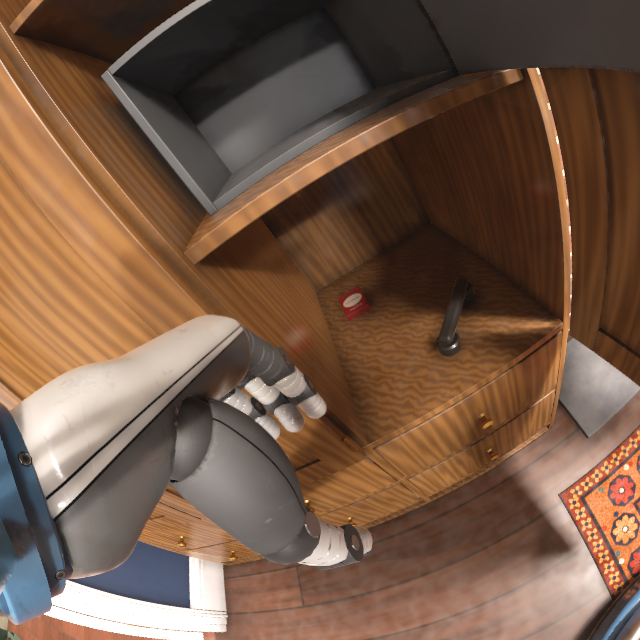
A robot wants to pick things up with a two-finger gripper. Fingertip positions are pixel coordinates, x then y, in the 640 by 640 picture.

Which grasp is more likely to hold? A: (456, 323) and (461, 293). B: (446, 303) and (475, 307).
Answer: B

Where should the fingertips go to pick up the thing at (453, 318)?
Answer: [[438, 323], [475, 307]]

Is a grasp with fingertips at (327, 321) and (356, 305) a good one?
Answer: No

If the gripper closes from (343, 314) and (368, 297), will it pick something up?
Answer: Yes

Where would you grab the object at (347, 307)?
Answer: [[341, 312], [369, 295]]

